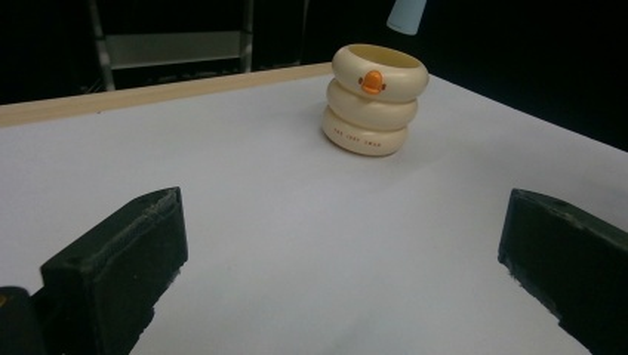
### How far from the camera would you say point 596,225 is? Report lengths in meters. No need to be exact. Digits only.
0.06

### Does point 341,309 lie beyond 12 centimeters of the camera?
Yes

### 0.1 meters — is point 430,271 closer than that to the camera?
No

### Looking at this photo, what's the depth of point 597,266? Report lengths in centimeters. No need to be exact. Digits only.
6

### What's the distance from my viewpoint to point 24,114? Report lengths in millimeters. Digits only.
352

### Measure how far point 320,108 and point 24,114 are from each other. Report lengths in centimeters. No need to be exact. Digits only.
34

